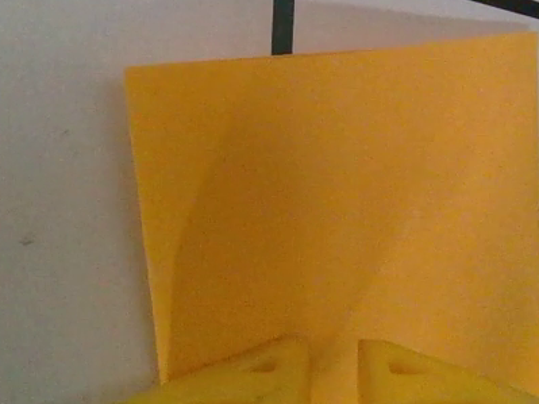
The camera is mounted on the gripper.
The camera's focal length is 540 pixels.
<question>With depth held fixed, what translation aligns the gripper with the sheet at <339, 193>? Answer in a sentence.</question>
<answer>Move 1 mm to the right and 26 mm up to align with the sheet at <339, 193>.</answer>
<question>Quick check: fingertips to the sheet at <339, 193>, along the approach axis, how far? Tell me briefly.</question>
<answer>Around 15 mm forward.</answer>
